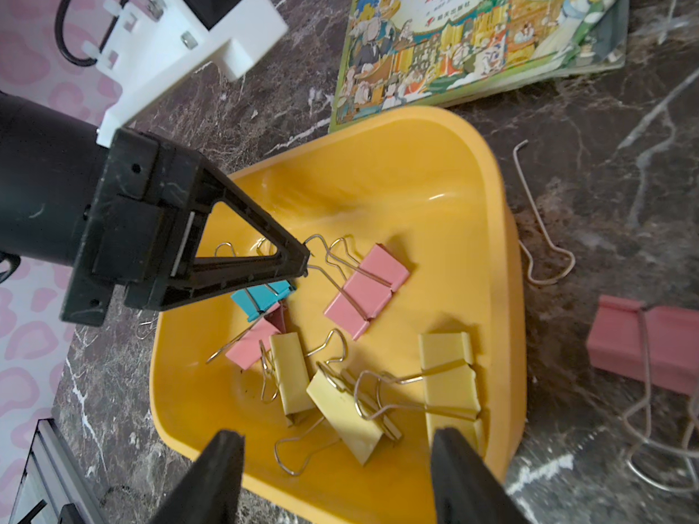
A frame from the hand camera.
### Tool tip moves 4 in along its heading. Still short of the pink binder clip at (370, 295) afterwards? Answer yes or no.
Yes.

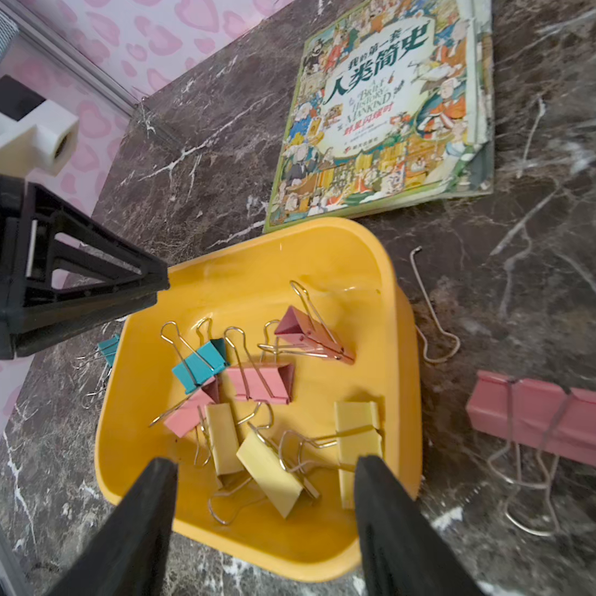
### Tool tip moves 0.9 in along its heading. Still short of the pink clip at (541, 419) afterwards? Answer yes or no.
Yes.

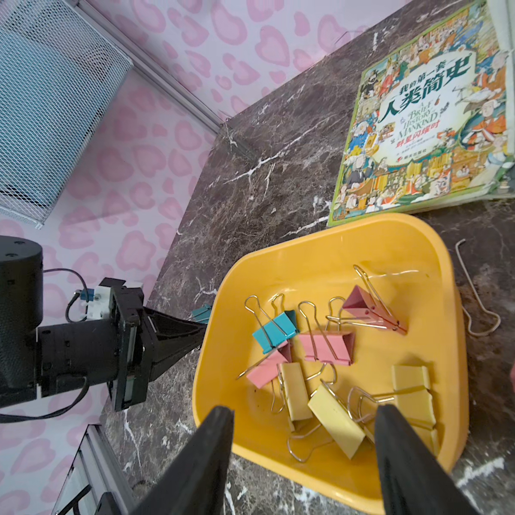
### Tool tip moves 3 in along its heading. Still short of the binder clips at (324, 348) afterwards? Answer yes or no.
Yes.

